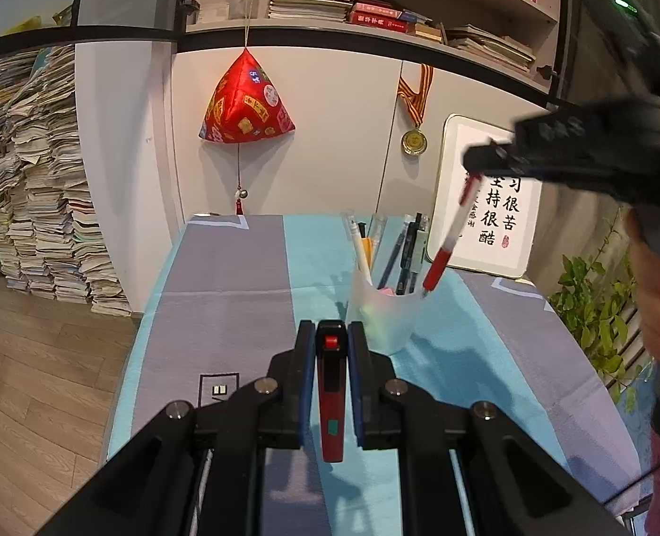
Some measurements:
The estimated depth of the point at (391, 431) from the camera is 65 mm.
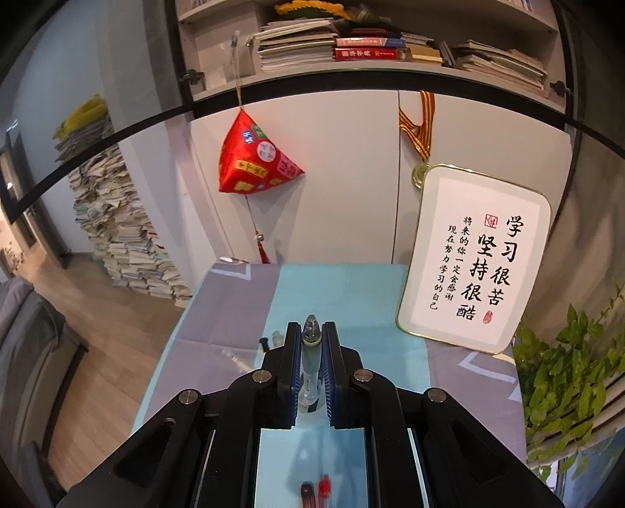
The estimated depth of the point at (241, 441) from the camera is 50 mm.
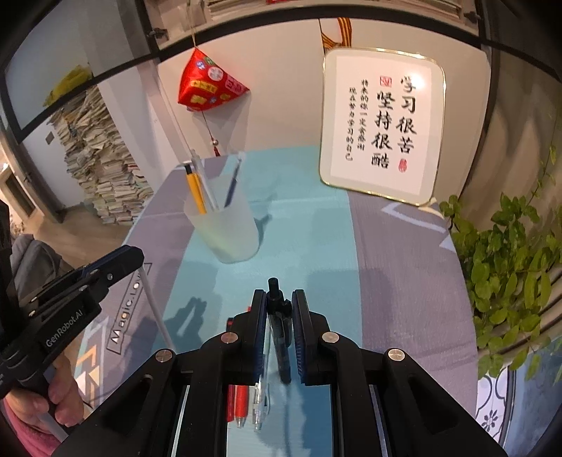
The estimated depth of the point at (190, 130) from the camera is 656 mm.
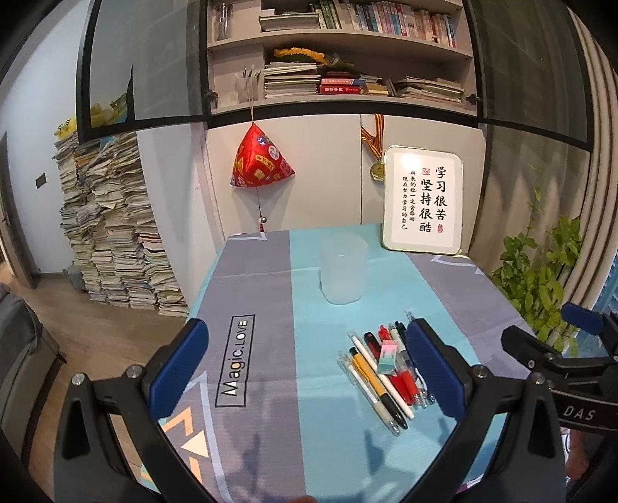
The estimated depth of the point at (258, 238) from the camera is 605 mm.
